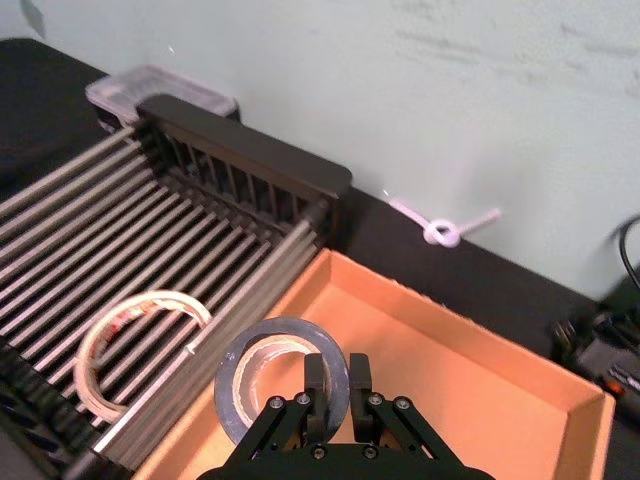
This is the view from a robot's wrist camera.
Question: Which has the larger distance to the camera, the point at (43, 305) or the point at (581, 47)?
Answer: The point at (43, 305)

Question: Estimate the true distance between the point at (581, 47) and the point at (465, 205). (Unit: inches)
Answer: 5.5 inches

Question: From where the camera stands, is the point at (419, 94) or the point at (191, 343) closer?
Answer: The point at (191, 343)

Question: From the camera, how far is the point at (116, 101)? (Unit: inches)
Answer: 17.0 inches

Question: What is the depth value of the point at (572, 106)? (Unit: inches)
Answer: 9.1 inches

Question: what depth is the point at (465, 205) at
(Unit: inches)
Answer: 12.9 inches

